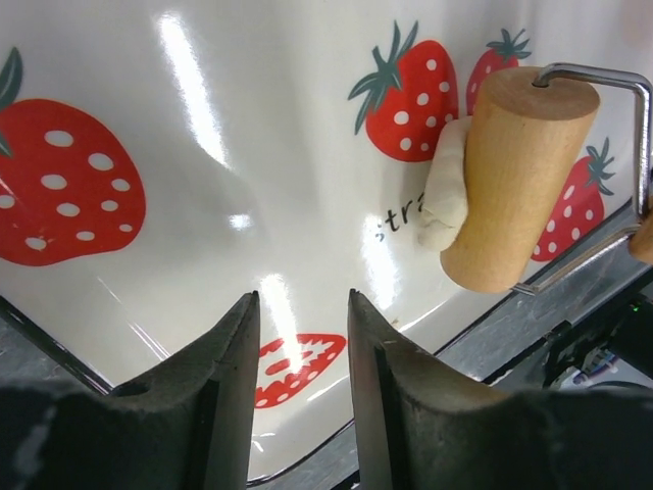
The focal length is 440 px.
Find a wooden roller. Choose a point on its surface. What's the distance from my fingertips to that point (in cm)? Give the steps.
Where the fingertips would meet: at (304, 301), depth ~ 14.9 cm
Wooden roller: at (533, 121), depth ~ 15.1 cm
Forward = object depth - fingertip depth = 15.1 - 14.9 = 0.2 cm
Right of the fingertips ~ 7.8 cm
Down from the fingertips ~ -6.1 cm
Distance = sqrt(forward**2 + right**2 + down**2) = sqrt(0.2**2 + 7.8**2 + (-6.1)**2) = 9.9 cm
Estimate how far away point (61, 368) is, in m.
0.16
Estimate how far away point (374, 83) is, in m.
0.16
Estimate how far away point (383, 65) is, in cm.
16.2
